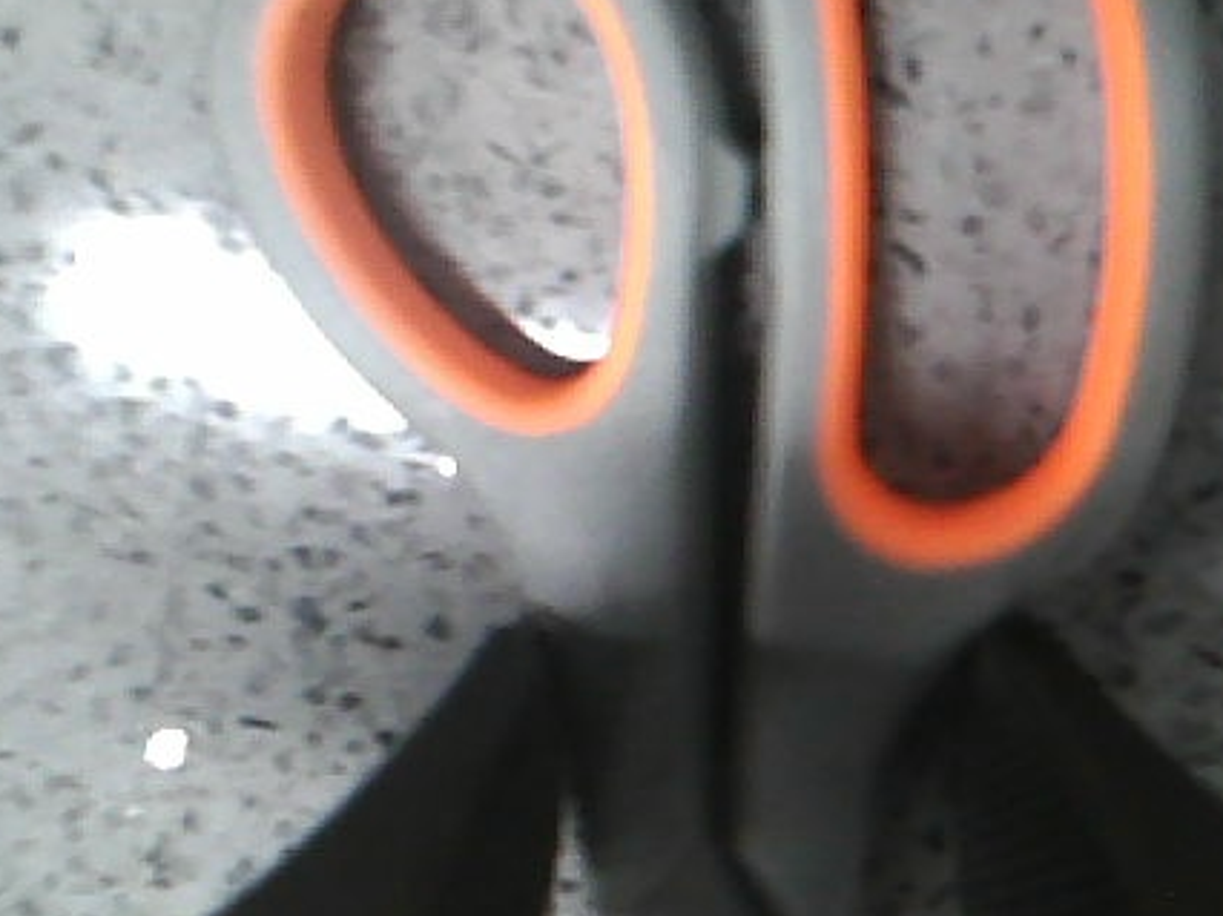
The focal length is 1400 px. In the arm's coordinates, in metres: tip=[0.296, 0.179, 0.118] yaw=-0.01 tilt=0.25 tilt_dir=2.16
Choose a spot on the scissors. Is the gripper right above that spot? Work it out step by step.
Scissors: at (808, 262)
Where the gripper would land: (780, 728)
Gap right in the picture: about 0.004 m
Gap up in the picture: about 0.039 m
Picture right, in the arm's axes = (cos(yaw), sin(yaw)) = (cos(-0.01), sin(-0.01)) = (1.000, -0.010)
Picture up, in the arm's axes = (-sin(yaw), cos(yaw)) = (0.010, 1.000)
Move = gap right * picture right + gap up * picture up = 0.004 * (1.000, -0.010) + 0.039 * (0.010, 1.000) = (0.004, 0.039) m
New position = tip + move = (0.296, 0.179) + (0.004, 0.039) = (0.300, 0.218) m
Distance to move = sqrt(0.004^2 + 0.039^2) = 0.039 m
Lined up (within 0.02 m)? 0.039 >= 0.02, so no
